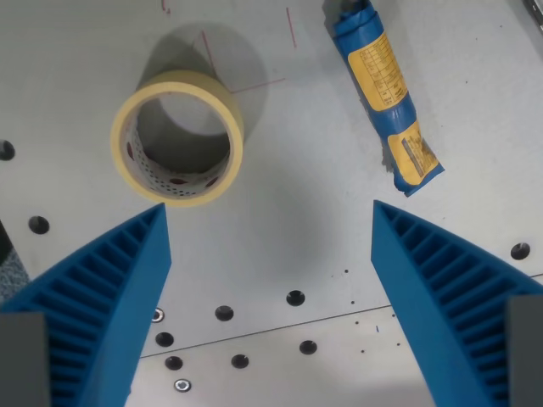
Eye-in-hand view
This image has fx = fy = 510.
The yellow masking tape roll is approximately 4 inches in width.
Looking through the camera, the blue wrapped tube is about 14 inches away.
